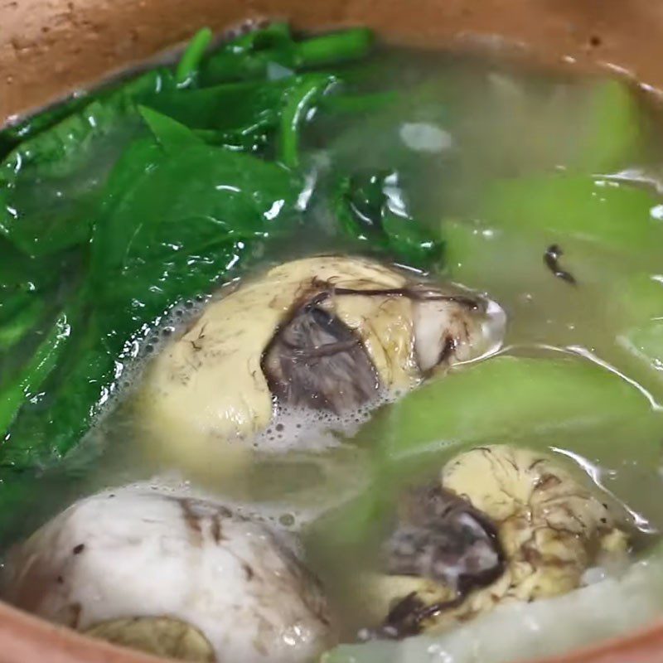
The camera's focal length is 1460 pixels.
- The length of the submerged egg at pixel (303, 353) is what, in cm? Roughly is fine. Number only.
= 5
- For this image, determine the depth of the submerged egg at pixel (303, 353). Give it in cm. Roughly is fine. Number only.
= 21
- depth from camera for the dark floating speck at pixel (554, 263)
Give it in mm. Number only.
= 229
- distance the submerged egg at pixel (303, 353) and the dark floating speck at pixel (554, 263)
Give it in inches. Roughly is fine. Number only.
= 2
